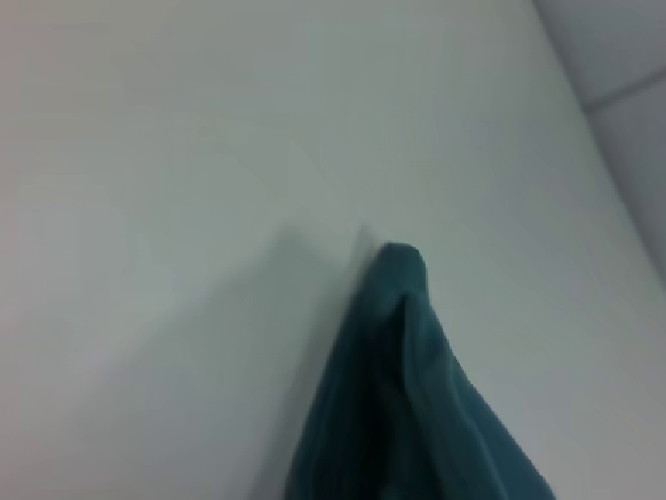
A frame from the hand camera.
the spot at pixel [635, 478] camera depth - 532 millimetres
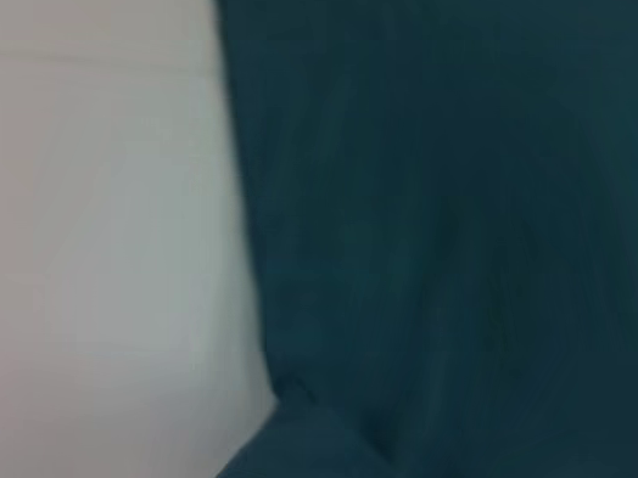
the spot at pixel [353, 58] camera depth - 379 millimetres
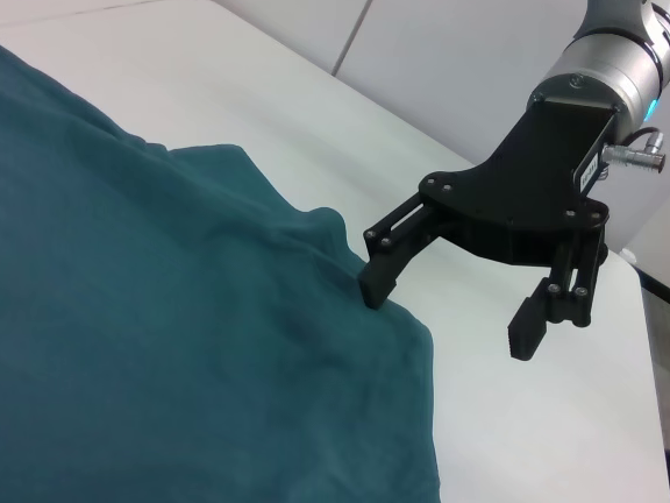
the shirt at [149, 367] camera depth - 345 millimetres
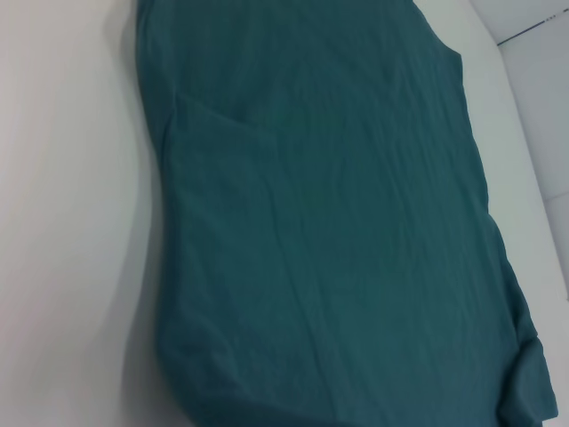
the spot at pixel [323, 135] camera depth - 378 millimetres
